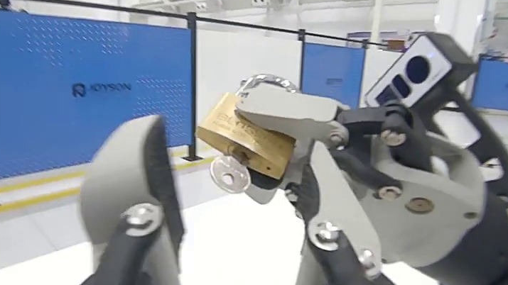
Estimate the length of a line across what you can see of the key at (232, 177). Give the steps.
Real span ≈ 2.1 cm
Opposite edges: (212, 163), (248, 188)
Span in the image = √((248 − 212)² + (188 − 163)²) = 44 px
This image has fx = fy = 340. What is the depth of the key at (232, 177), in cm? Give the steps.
Distance = focal length × real span ÷ span in the image = 340 × 2.1 ÷ 44 = 16.2 cm
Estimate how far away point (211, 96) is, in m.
2.895
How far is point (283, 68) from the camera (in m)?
3.516
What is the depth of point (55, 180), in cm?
210.3
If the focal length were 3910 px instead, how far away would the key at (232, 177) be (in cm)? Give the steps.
Distance = focal length × real span ÷ span in the image = 3910 × 2.1 ÷ 44 = 186.6 cm
